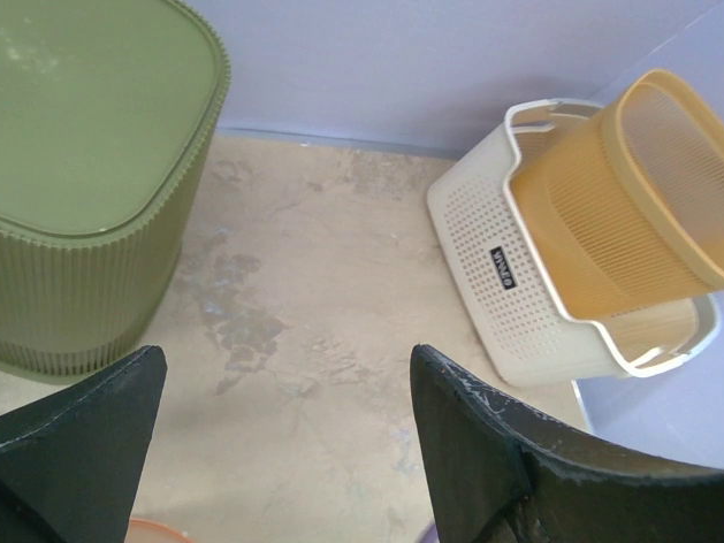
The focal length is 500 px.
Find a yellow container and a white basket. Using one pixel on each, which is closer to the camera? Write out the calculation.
Yellow container: pixel (644, 198), depth ≈ 48.9 cm
White basket: pixel (549, 348), depth ≈ 61.9 cm
Depths: 48.9 < 61.9
Closer to the camera: yellow container
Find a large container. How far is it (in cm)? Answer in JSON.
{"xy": [21, 105], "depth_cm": 26.0}
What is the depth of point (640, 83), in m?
0.572
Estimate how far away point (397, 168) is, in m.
0.785
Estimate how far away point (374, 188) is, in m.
0.750
